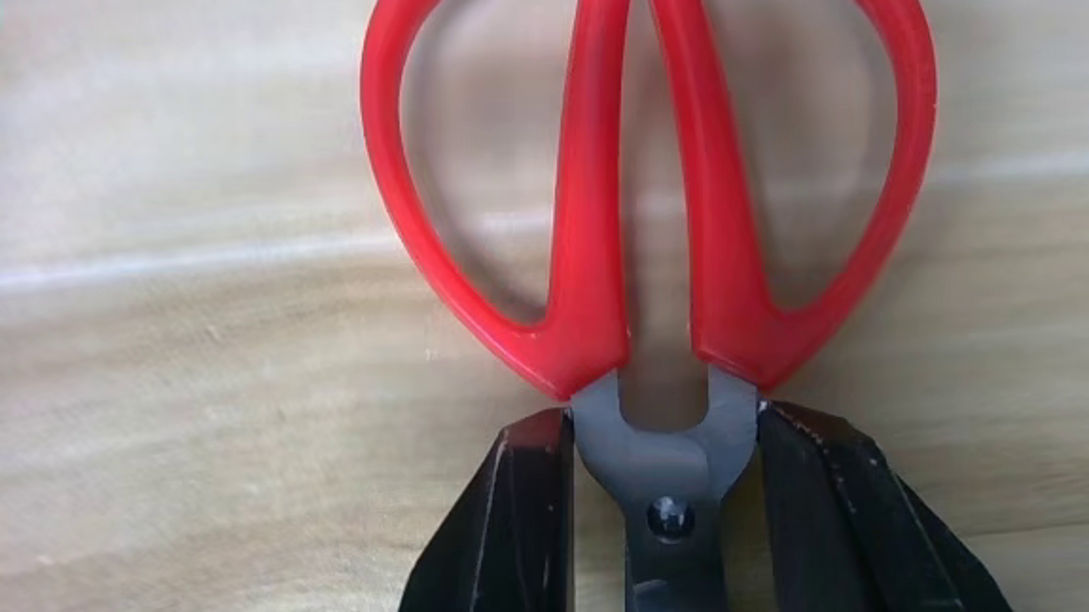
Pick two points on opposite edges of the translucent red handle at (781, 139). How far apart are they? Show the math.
Actual span ≈ 4.1 cm
Opposite edges: (682, 153), (931, 119)
Span in the image = √((931 - 682)² + (153 - 119)²) = 251 px
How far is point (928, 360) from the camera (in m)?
0.113
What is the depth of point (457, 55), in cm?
12.8
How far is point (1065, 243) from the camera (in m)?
0.119
